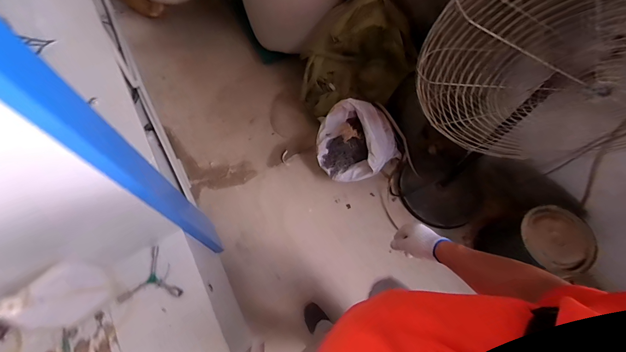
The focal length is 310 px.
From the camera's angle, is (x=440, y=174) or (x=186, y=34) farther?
(x=186, y=34)

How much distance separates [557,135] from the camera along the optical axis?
90.8 centimetres

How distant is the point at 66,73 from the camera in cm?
120.1

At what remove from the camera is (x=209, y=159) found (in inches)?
71.15

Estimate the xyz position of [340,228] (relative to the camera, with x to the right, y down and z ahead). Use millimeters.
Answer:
(147, 280, 1646)

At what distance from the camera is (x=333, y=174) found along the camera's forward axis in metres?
1.63

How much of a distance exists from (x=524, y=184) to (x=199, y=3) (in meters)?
2.32

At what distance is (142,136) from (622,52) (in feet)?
4.63

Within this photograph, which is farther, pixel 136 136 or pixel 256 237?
pixel 256 237

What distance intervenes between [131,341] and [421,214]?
1.34 metres

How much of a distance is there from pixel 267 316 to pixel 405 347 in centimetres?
125.7

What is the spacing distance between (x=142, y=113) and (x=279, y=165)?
0.80m

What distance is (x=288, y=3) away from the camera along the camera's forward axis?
1.78 meters

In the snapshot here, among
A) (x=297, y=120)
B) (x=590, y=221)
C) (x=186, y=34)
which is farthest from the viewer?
(x=186, y=34)

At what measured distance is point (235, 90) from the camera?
2.07 metres

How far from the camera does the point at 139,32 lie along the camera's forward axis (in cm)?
211.7

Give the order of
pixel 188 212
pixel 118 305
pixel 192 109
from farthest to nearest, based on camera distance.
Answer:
pixel 192 109
pixel 188 212
pixel 118 305

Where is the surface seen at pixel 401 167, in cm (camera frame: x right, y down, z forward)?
(50.2, -4.6, 174.2)

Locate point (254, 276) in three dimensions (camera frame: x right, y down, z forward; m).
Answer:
(-0.285, 0.488, 1.491)

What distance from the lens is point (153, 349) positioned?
863mm

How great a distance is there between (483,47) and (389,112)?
3.486 ft

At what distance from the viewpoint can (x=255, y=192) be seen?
5.469 ft
